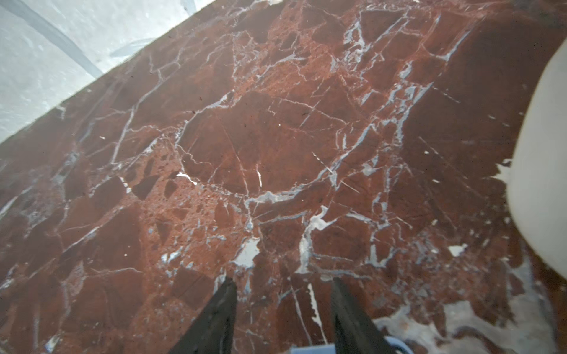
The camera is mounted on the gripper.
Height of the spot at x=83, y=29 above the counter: 4.5 centimeters.
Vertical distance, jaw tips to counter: 2.8 centimeters.
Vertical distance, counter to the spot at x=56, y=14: 7.2 centimeters.
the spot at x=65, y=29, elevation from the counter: 5.5 centimeters.
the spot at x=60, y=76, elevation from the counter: 1.6 centimeters.
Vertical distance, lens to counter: 13.0 centimeters.
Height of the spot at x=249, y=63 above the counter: 0.0 centimeters.
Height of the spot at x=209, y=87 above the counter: 0.0 centimeters.
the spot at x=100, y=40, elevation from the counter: 2.4 centimeters.
